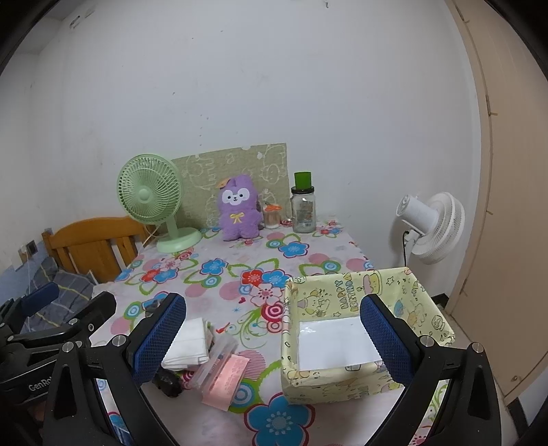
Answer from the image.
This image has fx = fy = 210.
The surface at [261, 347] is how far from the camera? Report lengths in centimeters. 30.3 centimeters
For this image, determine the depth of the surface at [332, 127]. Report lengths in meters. 0.673 meters
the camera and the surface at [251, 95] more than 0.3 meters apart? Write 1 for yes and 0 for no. 1
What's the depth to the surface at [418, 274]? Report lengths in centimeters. 95.8 centimeters
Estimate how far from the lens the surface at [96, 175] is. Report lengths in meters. 0.687 meters
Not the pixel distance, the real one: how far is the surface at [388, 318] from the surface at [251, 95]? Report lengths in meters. 0.764 meters
